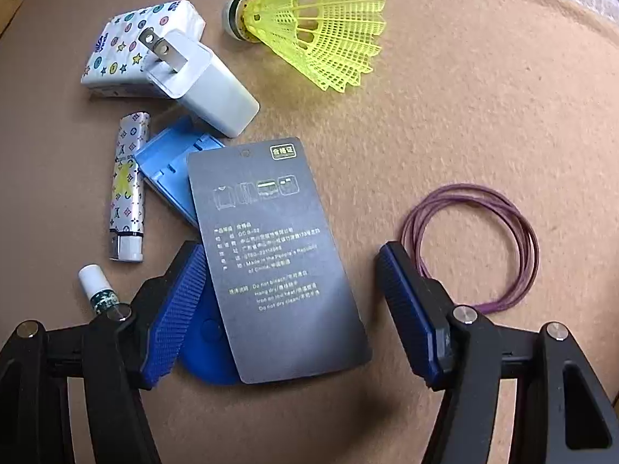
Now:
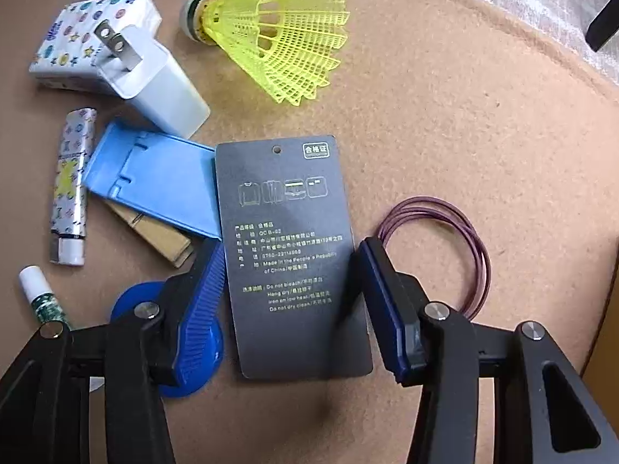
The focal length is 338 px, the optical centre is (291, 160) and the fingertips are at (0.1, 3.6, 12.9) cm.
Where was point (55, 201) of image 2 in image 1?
[113, 202]
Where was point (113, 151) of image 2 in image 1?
[168, 151]
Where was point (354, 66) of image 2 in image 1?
[395, 51]
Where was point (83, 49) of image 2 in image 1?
[131, 57]
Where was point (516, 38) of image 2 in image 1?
[552, 10]
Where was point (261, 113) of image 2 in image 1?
[309, 103]
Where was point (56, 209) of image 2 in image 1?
[114, 210]
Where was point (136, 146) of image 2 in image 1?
[190, 144]
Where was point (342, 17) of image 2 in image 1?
[379, 4]
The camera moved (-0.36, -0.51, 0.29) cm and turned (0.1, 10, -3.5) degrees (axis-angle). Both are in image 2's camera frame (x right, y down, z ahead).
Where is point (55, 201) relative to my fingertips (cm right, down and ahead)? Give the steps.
In image 1: (113, 202)
Lens distortion: too large to triangulate
Estimated depth ≈ 14.1 cm
Right of the camera ≈ -12.1 cm
Down from the camera ≈ 2.1 cm
Offset = (right, down, depth) − fingertips = (-12.1, 2.1, 14.1) − (0.1, 3.6, 12.9) = (-12.2, -1.5, 1.2) cm
If I closed now, would that point be between the fingertips? no
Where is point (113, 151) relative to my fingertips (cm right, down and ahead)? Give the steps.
In image 1: (168, 151)
Lens distortion: too large to triangulate
Estimated depth ≈ 13.8 cm
Right of the camera ≈ -8.1 cm
Down from the camera ≈ -0.4 cm
Offset = (right, down, depth) − fingertips = (-8.1, -0.4, 13.8) − (0.1, 3.6, 12.9) = (-8.2, -4.0, 0.9) cm
If I closed now, would that point be between the fingertips? no
